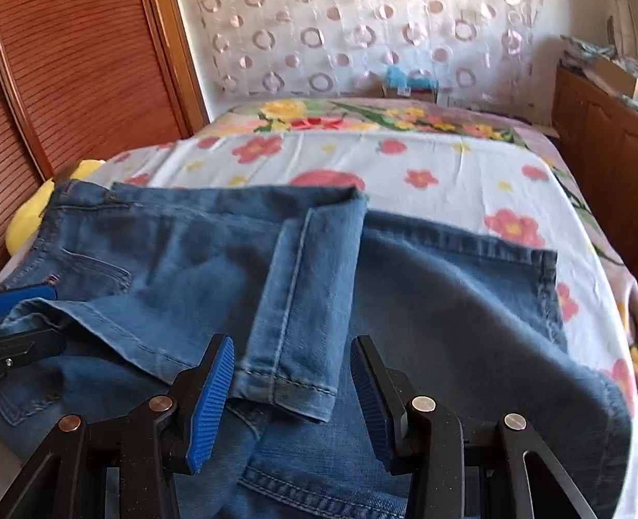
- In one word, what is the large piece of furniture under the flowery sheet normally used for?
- Sleeping
- Depth order question: does pixel (509, 87) come after pixel (239, 60) going away from the camera? Answer in JSON.
- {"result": false}
- Check if the pants at pixel (423, 303) is closer to camera than pixel (93, 290). Answer in JSON.
- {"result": true}
- Give me the depth of the floral bed at pixel (449, 179). (Unit: centimetres) Answer in JSON.
- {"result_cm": 27.4}
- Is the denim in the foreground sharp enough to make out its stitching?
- Yes, the denim is clear enough to see the stitching along its seams.
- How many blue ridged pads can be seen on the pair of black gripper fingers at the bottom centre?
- Two blue pads
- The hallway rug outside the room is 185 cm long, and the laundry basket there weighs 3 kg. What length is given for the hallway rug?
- 185 cm
